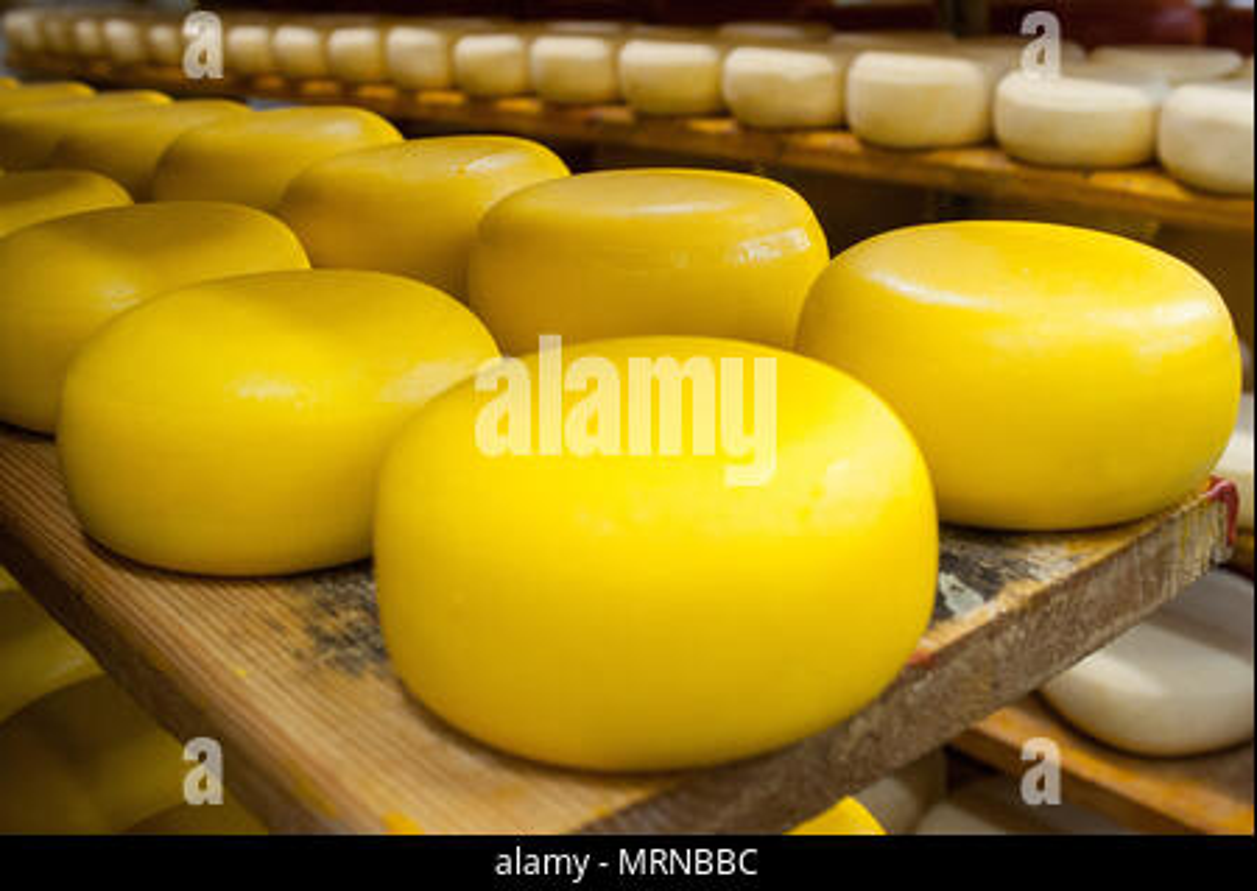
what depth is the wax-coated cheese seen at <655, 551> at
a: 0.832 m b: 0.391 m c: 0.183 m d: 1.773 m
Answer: a
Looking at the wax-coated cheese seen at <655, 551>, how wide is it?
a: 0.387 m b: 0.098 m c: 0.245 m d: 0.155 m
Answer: c
